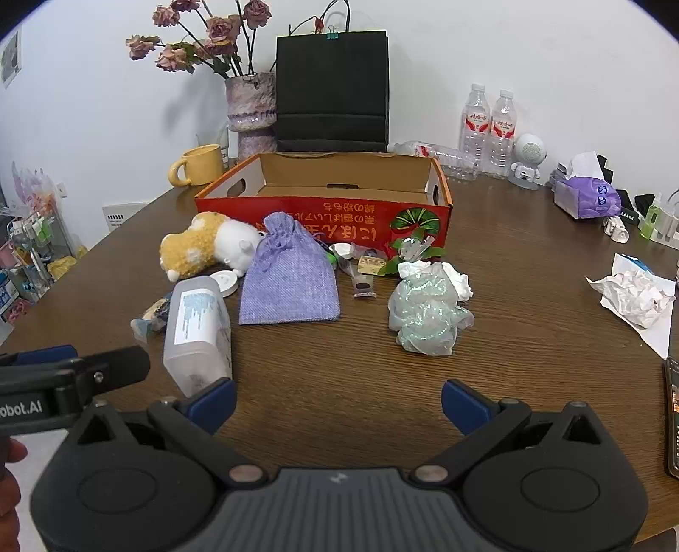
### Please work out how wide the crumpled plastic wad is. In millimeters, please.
59 millimetres

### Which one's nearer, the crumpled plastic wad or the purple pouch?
the crumpled plastic wad

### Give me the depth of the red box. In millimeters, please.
353 millimetres

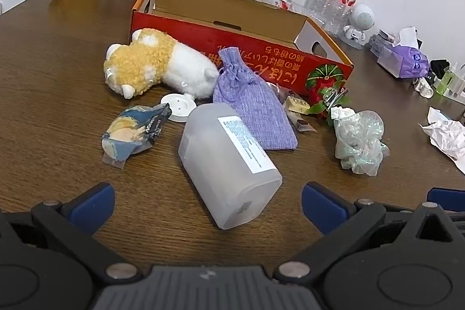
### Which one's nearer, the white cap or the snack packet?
the snack packet

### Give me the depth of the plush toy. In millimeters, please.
320 millimetres

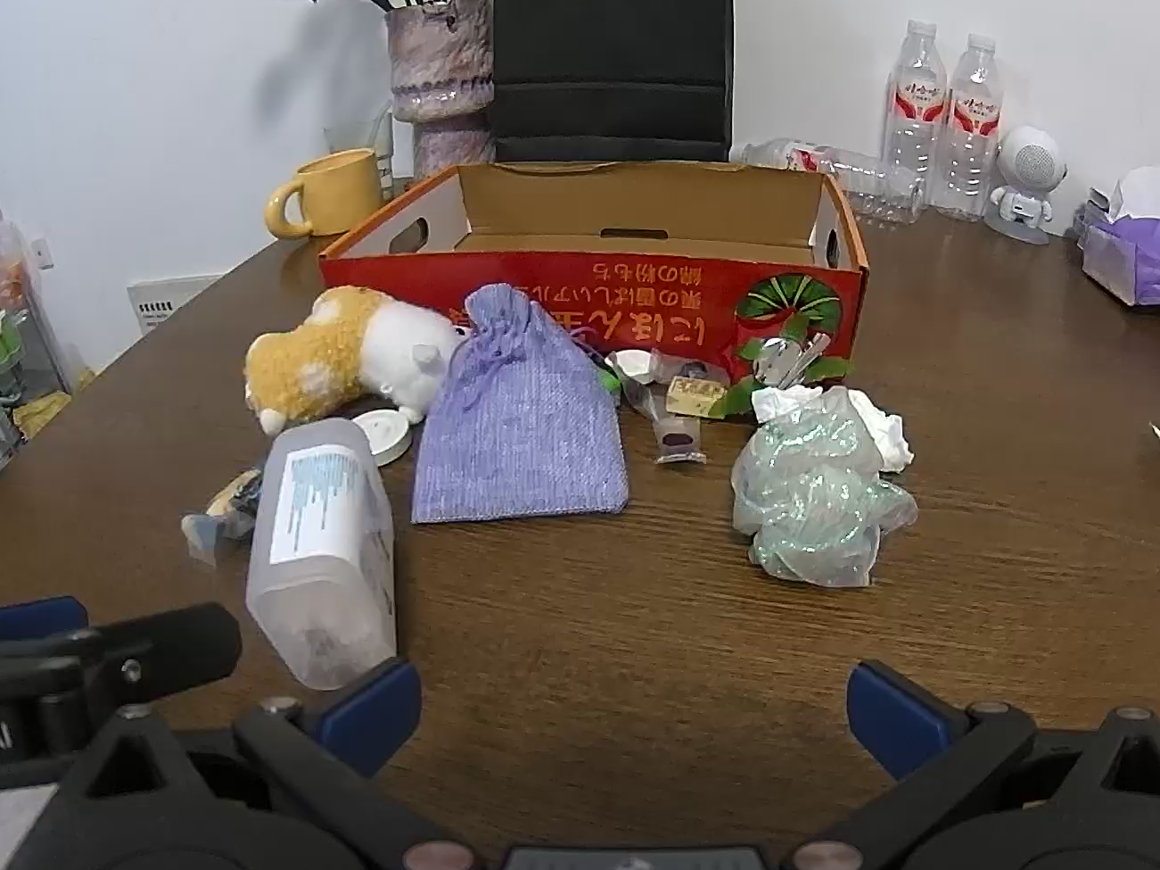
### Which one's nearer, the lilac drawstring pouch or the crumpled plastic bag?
the crumpled plastic bag

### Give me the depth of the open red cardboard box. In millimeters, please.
354 millimetres

